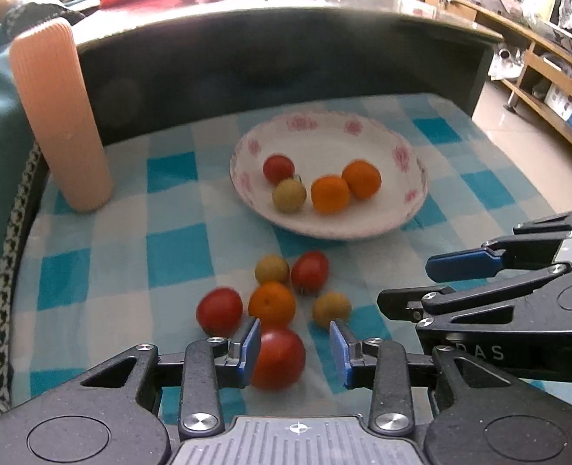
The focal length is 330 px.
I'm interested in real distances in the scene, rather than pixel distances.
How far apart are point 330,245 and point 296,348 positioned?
0.356ft

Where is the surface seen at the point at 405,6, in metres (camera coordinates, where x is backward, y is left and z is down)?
(-0.381, -0.176, -0.346)

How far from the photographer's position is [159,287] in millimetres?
237

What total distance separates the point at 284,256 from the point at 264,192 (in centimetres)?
6.6

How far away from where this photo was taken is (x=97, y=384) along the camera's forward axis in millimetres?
75

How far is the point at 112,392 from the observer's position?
66 mm

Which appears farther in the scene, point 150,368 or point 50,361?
point 50,361

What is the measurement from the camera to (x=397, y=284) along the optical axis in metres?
0.243

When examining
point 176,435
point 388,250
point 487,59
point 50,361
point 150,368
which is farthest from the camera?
point 487,59

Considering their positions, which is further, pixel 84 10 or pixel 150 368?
pixel 84 10

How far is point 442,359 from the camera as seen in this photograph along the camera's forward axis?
0.084 m

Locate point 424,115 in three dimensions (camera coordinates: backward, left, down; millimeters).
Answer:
(-402, -189, -164)

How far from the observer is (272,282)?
21.7 cm

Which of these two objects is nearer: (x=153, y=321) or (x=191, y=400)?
(x=191, y=400)

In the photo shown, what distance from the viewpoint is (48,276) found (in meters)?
0.233

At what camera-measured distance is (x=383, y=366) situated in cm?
8.5

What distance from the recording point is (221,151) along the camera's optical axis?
34.5 centimetres

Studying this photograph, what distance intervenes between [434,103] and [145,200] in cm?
40.8

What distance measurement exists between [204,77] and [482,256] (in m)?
0.326

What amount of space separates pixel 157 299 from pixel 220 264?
57 millimetres

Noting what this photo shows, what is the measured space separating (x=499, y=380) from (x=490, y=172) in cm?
34.6

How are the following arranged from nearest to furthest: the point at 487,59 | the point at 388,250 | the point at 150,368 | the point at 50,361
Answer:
the point at 150,368 → the point at 50,361 → the point at 388,250 → the point at 487,59

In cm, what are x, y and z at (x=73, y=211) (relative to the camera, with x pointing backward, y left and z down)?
(-28.3, 21.9, -2.5)
